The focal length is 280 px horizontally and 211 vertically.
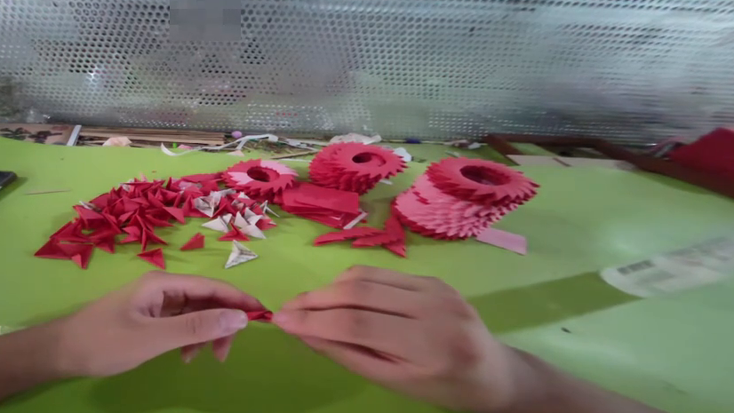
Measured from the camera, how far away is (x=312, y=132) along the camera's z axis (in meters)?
0.605

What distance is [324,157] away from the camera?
1.324 ft

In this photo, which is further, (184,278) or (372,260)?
(372,260)

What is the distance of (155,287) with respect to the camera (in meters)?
0.142

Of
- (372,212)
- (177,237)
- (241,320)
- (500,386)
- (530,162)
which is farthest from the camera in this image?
(530,162)

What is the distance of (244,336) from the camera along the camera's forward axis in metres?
0.169

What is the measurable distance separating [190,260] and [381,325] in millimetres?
190

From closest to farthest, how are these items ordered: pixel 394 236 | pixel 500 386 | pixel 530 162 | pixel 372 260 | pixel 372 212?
pixel 500 386 → pixel 372 260 → pixel 394 236 → pixel 372 212 → pixel 530 162

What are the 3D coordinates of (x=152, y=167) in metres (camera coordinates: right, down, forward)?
(-0.294, -0.079, 0.335)

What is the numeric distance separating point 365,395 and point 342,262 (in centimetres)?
14.4

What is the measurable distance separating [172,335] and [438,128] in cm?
80.3

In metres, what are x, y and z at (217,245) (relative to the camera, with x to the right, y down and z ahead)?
(-0.144, 0.056, 0.267)

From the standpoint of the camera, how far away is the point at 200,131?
46.7 cm

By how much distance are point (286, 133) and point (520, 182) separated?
1.205 ft

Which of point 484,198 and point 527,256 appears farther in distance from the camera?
point 527,256

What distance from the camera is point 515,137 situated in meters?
0.753

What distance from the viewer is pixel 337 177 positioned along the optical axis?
0.396 m

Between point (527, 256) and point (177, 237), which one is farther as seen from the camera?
point (527, 256)

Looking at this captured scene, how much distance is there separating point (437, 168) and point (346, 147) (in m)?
0.116

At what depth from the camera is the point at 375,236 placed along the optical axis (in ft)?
1.174

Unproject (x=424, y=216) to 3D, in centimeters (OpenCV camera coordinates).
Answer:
(5.7, 1.5, 38.9)

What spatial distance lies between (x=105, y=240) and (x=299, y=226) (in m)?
0.221

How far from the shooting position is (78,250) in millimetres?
187
